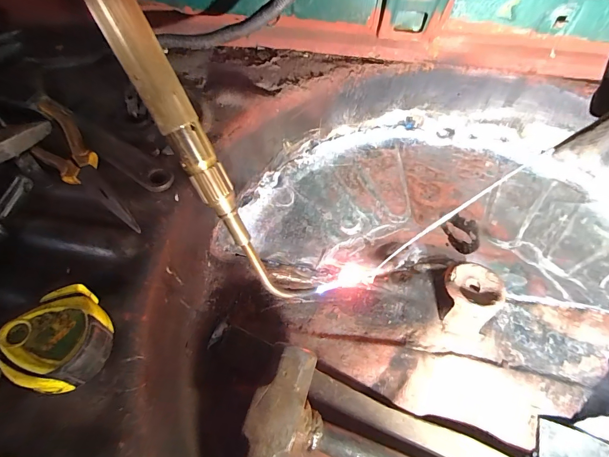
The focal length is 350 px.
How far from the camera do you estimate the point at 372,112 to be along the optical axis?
1.655 feet

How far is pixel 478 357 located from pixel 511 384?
37mm

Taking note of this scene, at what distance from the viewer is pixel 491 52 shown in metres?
0.446

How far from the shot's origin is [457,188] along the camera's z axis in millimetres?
512

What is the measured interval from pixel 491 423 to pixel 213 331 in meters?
0.296

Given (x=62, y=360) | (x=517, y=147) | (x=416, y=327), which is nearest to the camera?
(x=62, y=360)

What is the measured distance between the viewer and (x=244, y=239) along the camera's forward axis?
27.5 centimetres

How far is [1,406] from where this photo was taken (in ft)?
0.740

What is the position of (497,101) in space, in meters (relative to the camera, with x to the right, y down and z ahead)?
(0.254, -0.169, 0.495)

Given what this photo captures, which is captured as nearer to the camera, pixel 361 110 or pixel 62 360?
pixel 62 360

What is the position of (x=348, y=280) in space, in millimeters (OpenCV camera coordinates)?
(51, 63, 432)

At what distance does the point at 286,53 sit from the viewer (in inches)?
18.19

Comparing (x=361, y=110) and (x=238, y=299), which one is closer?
(x=238, y=299)

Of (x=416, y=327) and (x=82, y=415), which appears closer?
(x=82, y=415)

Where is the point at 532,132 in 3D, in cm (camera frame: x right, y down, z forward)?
(30.8, -13.1, 51.1)

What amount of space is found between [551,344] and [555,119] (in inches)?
11.21

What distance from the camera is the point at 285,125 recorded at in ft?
1.466

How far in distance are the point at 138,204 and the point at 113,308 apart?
0.102 meters

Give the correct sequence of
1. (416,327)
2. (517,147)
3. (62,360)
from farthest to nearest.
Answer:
(517,147), (416,327), (62,360)

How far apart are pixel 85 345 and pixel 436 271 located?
365mm

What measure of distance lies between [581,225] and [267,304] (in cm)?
41.4

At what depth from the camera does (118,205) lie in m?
0.306

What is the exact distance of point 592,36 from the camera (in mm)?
393
